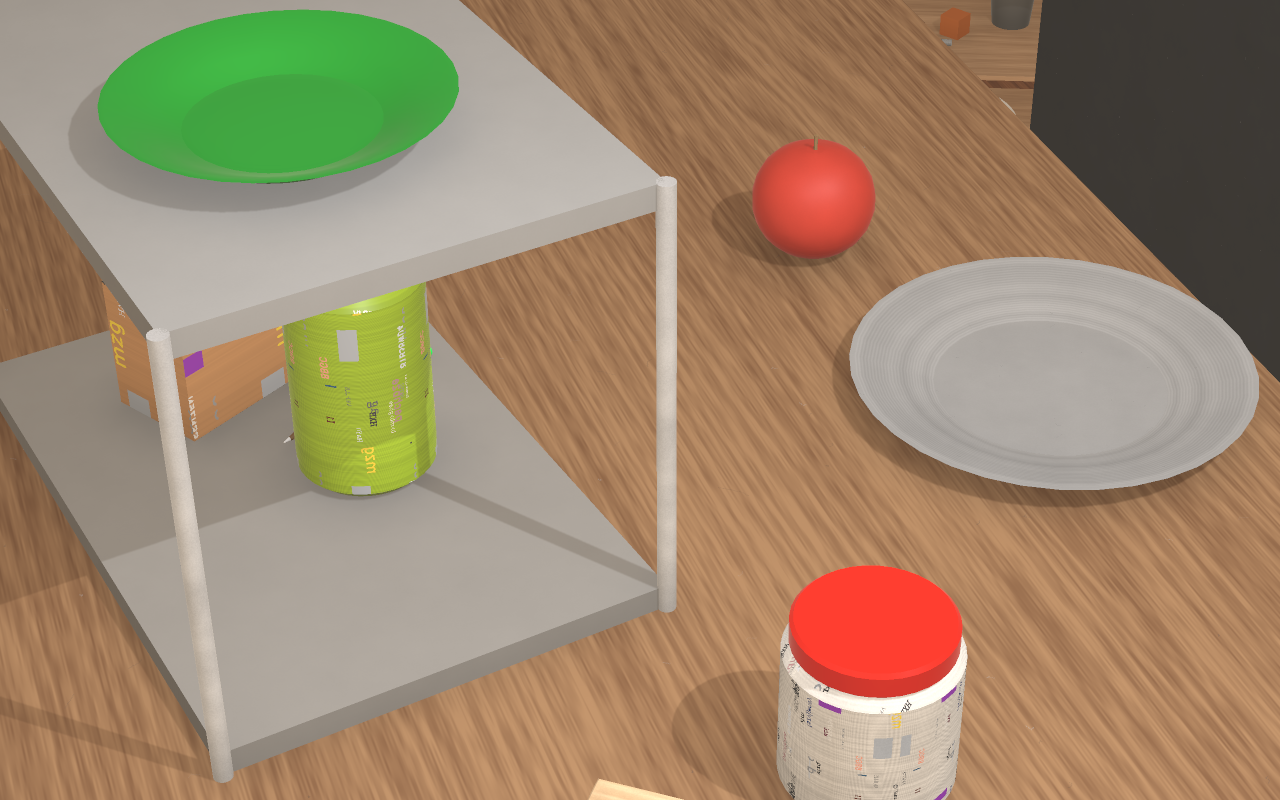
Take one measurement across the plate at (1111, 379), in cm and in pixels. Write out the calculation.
Real size ≈ 24.1 cm
Edge pixels: (850, 350), (1258, 396)
Apparent size = √((1258 − 850)² + (396 − 350)²) = 411 px
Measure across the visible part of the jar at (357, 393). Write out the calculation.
Real size ≈ 7.8 cm
Edge pixels: (290, 401), (432, 385)
Apparent size = √((432 − 290)² + (401 − 385)²) = 143 px
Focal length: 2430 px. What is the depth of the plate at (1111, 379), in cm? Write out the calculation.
Depth = focal length × real size / apparent size = 2430 × 24.1 / 411 = 142.5 cm
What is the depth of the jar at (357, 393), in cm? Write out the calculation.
Depth = focal length × real size / apparent size = 2430 × 7.8 / 143 = 132.5 cm
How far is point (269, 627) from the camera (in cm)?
127.4
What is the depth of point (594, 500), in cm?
138.3
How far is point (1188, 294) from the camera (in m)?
1.551
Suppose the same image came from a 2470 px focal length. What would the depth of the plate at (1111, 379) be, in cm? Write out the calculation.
Depth = focal length × real size / apparent size = 2470 × 24.1 / 411 = 144.8 cm
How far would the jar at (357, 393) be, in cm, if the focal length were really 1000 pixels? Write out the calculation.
Depth = focal length × real size / apparent size = 1000 × 7.8 / 143 = 54.5 cm
